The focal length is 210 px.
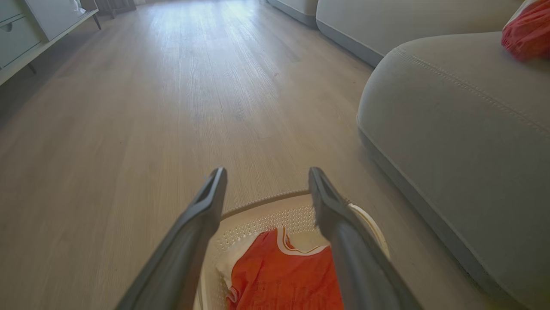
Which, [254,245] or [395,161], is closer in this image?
[254,245]

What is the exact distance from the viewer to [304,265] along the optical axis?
42.1cm

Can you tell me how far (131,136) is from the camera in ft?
2.58

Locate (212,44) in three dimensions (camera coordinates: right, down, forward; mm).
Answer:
(-425, -728, 1464)

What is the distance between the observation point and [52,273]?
457mm

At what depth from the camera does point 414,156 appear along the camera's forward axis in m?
0.46

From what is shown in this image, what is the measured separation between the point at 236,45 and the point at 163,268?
158.7 centimetres

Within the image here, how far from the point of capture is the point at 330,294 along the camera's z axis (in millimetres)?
394

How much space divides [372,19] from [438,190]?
945mm

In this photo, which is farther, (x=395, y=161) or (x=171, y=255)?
(x=395, y=161)

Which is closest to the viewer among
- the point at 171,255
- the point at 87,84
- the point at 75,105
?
the point at 171,255

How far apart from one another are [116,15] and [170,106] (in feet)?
7.14

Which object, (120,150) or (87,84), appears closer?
(120,150)

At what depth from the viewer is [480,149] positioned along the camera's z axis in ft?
1.08

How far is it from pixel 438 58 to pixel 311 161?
0.41 m

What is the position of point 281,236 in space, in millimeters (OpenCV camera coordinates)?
(17, 192, 465)

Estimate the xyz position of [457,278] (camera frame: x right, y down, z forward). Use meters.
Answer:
(0.403, 0.284, 0.439)

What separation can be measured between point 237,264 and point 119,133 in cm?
71.7

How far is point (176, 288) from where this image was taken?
2.20 inches

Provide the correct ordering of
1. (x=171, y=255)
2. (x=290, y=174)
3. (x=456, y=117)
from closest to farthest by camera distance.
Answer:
(x=171, y=255), (x=456, y=117), (x=290, y=174)

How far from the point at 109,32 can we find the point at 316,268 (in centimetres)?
238.4

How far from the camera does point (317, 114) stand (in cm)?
86.9

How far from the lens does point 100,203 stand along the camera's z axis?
1.923ft
